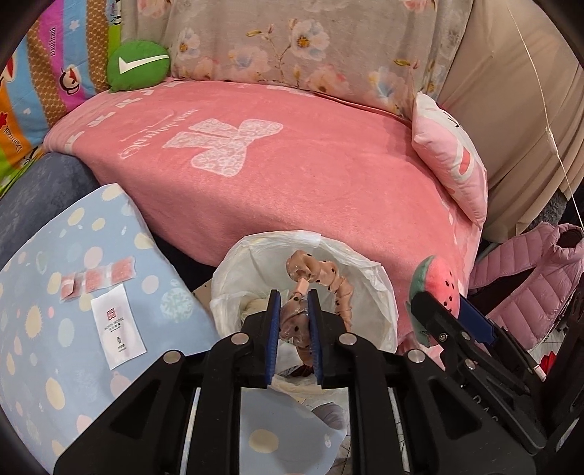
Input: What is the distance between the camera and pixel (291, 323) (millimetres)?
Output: Depth: 120 mm.
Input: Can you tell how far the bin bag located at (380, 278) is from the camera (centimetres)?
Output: Looks like 32.6 cm.
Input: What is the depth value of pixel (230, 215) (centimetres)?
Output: It's 38.7 cm away.
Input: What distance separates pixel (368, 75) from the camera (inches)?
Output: Roughly 25.7 in from the viewpoint.
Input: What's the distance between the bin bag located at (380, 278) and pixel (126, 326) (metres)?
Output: Close to 0.381 m.
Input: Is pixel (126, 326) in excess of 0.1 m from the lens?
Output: yes
